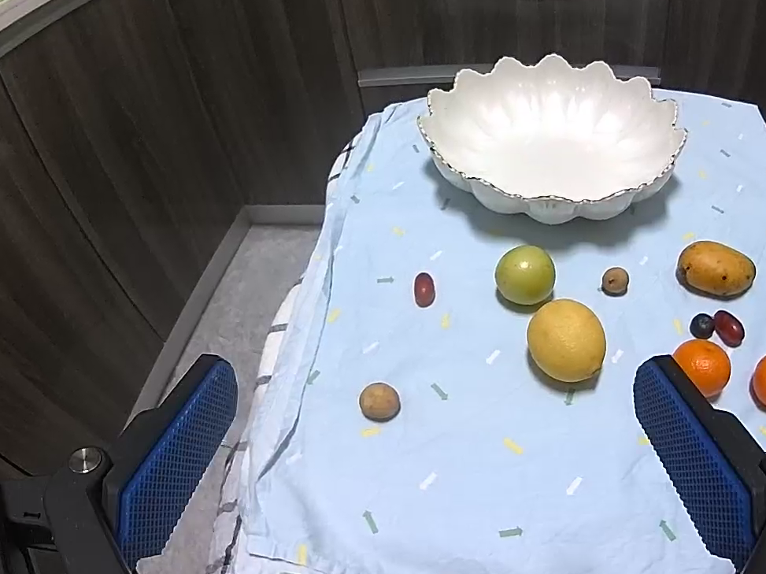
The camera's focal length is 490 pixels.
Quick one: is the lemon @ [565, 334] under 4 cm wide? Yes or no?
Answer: no
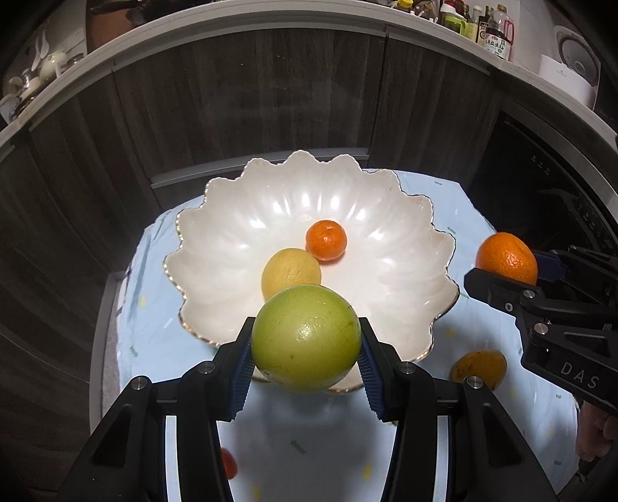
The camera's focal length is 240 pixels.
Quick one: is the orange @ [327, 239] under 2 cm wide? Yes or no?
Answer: no
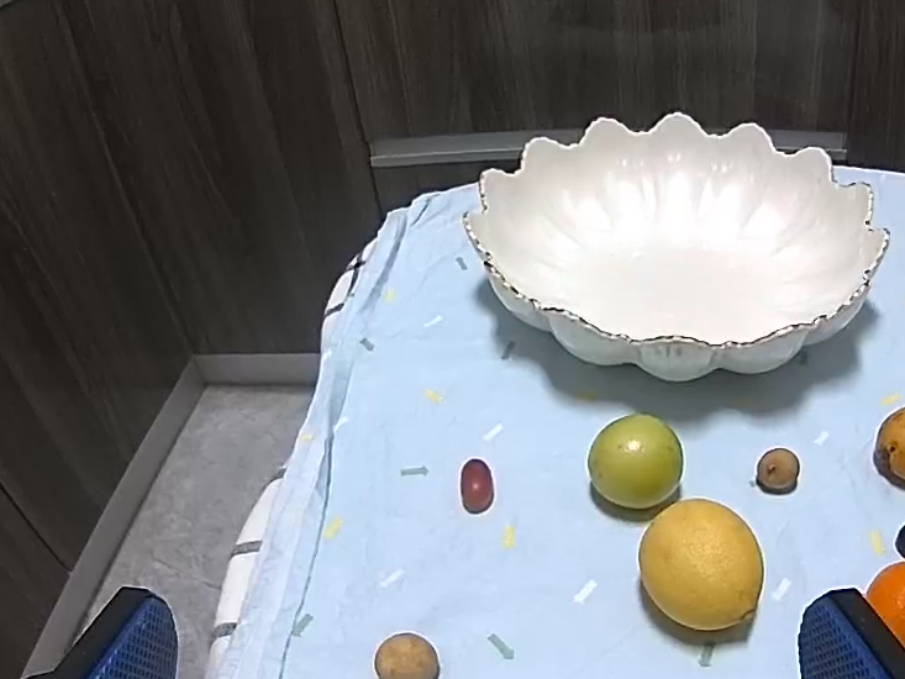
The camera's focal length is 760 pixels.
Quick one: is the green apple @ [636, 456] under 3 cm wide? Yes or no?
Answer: no
